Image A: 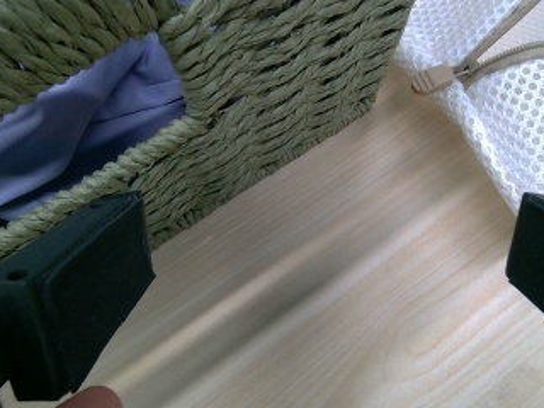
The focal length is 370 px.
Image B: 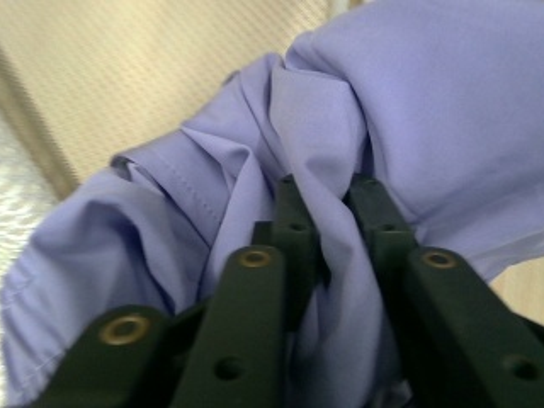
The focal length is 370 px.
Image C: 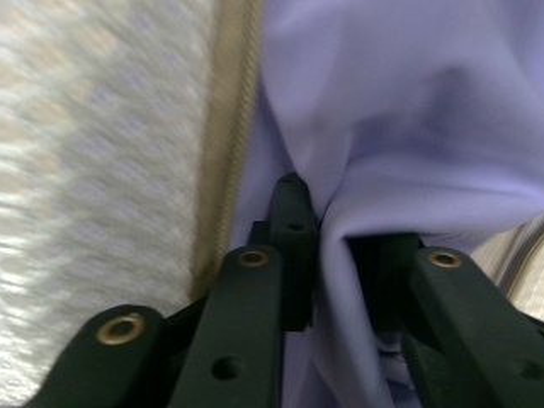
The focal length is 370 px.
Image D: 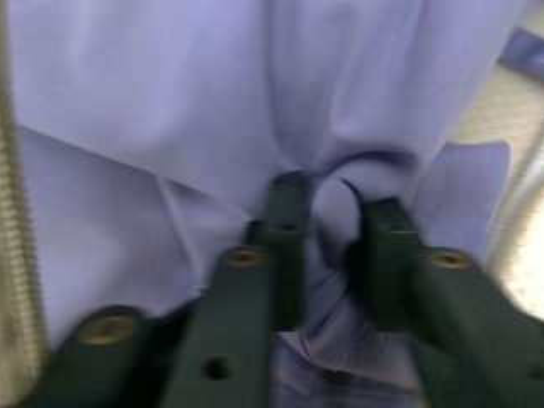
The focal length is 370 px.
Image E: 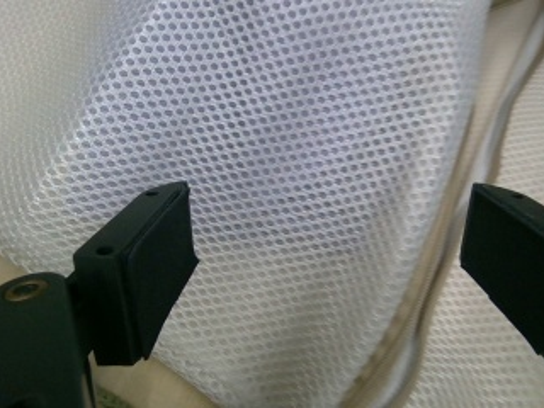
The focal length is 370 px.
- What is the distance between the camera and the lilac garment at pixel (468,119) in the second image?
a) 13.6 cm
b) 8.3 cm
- b
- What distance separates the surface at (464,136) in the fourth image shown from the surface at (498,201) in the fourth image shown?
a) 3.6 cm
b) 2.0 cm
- b
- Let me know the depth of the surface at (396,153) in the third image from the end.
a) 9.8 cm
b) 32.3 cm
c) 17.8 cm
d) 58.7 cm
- a
